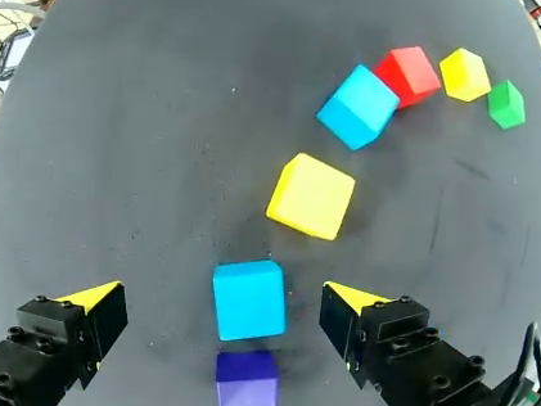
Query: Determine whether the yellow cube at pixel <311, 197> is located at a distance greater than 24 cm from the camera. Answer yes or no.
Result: No
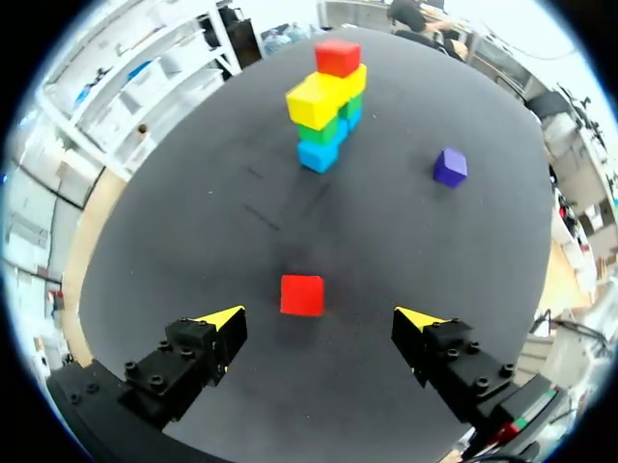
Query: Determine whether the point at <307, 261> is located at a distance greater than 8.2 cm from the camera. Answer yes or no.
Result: Yes
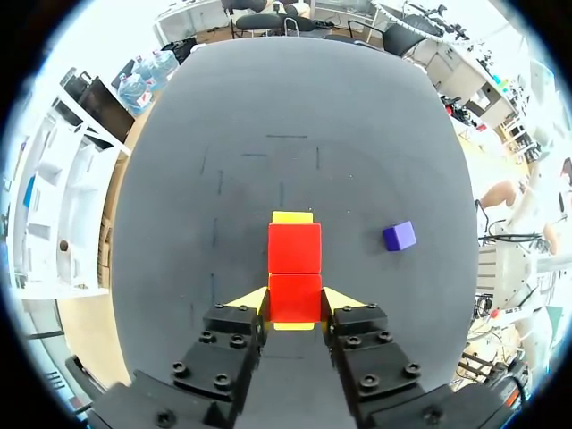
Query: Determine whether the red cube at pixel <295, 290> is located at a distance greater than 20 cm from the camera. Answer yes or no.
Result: No
